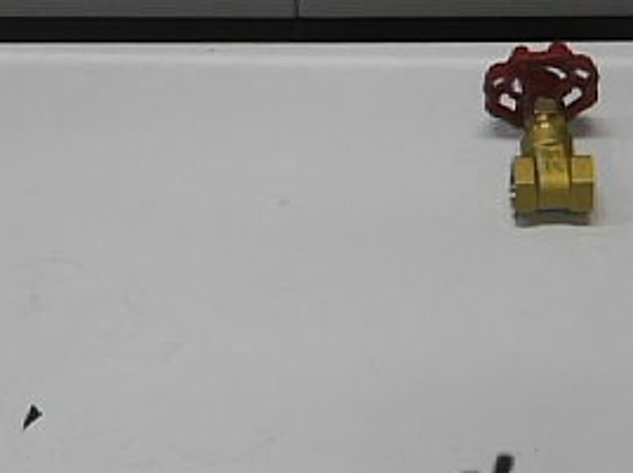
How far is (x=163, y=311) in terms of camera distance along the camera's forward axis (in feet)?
1.516

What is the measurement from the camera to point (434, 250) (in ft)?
1.565

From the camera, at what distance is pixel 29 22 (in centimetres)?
59.8

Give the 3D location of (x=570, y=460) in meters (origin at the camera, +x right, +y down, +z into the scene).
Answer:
(0.089, 0.079, 0.396)

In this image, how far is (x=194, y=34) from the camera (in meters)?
0.595

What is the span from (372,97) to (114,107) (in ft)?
0.391

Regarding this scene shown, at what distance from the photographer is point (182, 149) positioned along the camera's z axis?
1.750 feet

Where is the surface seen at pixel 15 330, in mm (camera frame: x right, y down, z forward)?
(-113, 36, 460)

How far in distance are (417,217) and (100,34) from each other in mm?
203

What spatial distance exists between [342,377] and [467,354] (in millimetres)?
48

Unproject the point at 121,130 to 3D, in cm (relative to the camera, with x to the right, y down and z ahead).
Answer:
(-8.7, -4.7, 54.5)

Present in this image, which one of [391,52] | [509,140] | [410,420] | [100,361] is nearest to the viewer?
[410,420]

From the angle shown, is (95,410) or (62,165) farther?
(62,165)

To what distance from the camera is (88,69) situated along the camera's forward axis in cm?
57.9

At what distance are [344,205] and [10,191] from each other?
142 millimetres

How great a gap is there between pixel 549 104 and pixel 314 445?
0.189 metres

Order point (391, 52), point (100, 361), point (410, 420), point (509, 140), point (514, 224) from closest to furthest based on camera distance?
point (410, 420)
point (100, 361)
point (514, 224)
point (509, 140)
point (391, 52)

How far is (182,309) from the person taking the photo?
1.517ft

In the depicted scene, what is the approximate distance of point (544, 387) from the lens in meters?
0.421

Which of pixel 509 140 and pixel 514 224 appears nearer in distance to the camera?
pixel 514 224

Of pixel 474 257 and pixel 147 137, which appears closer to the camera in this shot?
pixel 474 257

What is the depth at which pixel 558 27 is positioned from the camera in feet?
1.896

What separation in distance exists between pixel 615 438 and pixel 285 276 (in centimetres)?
14.9
